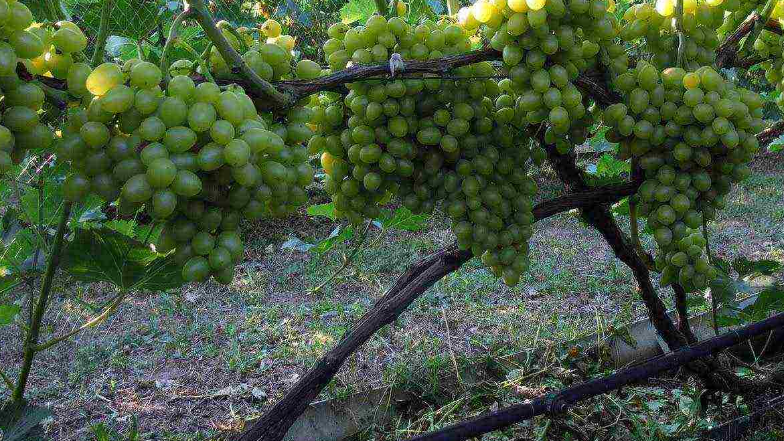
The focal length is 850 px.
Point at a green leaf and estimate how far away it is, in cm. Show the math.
Position in the image: (118, 261)
Edges: (66, 247), (184, 280)
Size in the image = √((184 − 66)² + (280 − 247)²) = 123 px
Physical size ≈ 11.2 cm
Depth = focal length × physical size ÷ size in the image = 850 × 11.2 ÷ 123 = 77.4 cm
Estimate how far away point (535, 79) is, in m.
0.76
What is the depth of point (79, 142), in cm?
54.9
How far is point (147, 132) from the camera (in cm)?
54.1
